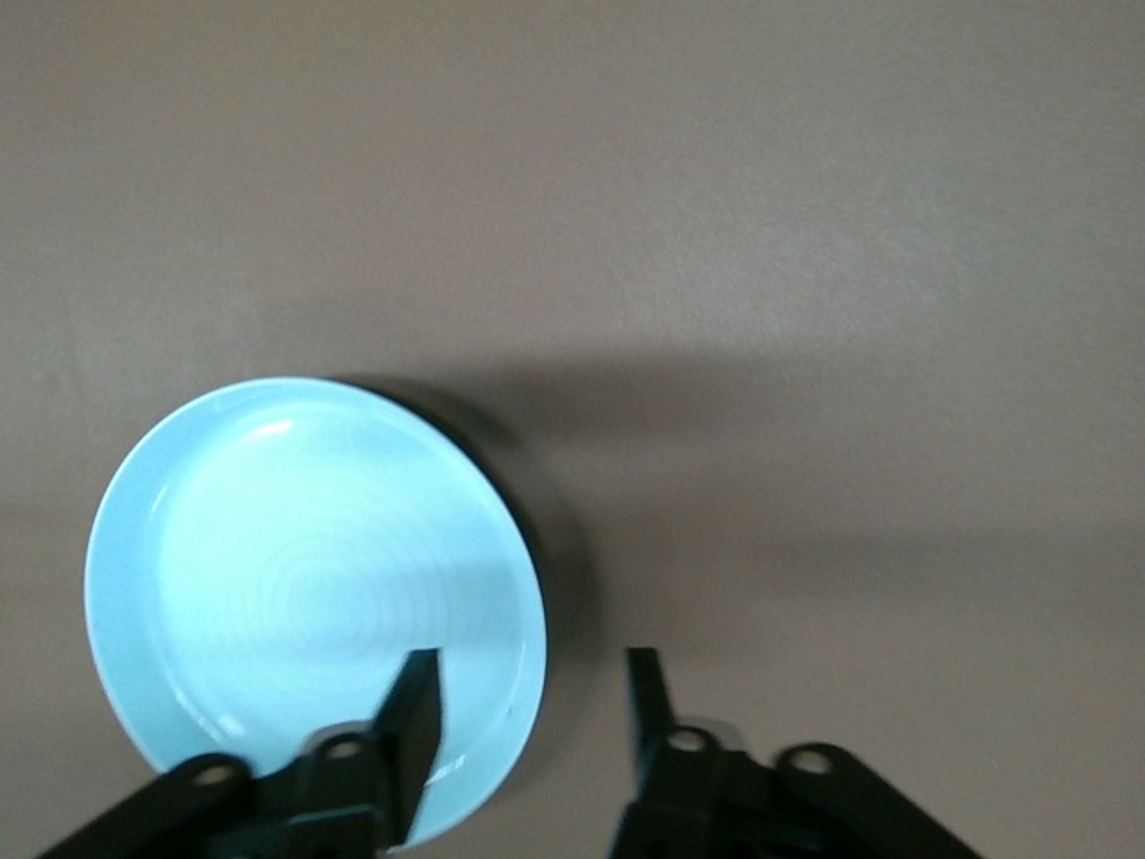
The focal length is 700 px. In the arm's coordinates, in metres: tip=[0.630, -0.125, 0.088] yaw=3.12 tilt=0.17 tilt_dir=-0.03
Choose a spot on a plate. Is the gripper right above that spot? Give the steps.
Plate: at (296, 535)
Spot straight below the gripper: (588, 565)
Error right in the image ~ -0.113 m
Error up in the image ~ 0.009 m
Image right, in the arm's axes = (cos(yaw), sin(yaw)) = (cos(3.12), sin(3.12)) = (-1.000, 0.022)
Image up, in the arm's axes = (-sin(yaw), cos(yaw)) = (-0.022, -1.000)
Move = error right * image right + error up * image up = -0.113 * (-1.000, 0.022) + 0.009 * (-0.022, -1.000) = (0.113, -0.011) m
New position = tip + move = (0.630, -0.125) + (0.113, -0.011) = (0.743, -0.136) m
Distance to move = sqrt(0.113**2 + (-0.011)**2) = 0.114 m
Lined up (within 0.02 m)? 0.114 >= 0.02, so no
